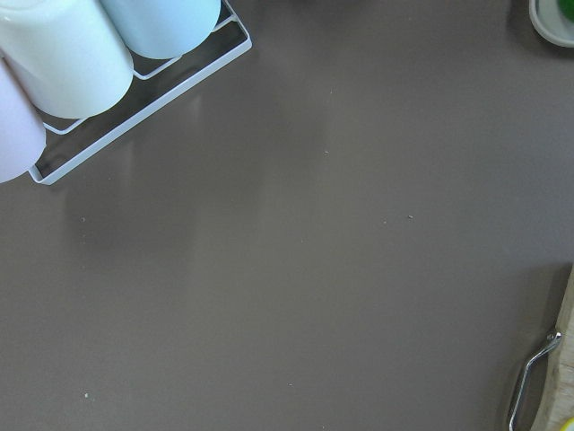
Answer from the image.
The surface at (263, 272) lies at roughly 35 cm from the camera.
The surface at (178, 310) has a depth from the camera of 36 cm.
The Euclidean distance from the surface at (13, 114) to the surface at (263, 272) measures 21 cm.
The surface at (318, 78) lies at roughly 36 cm from the camera.
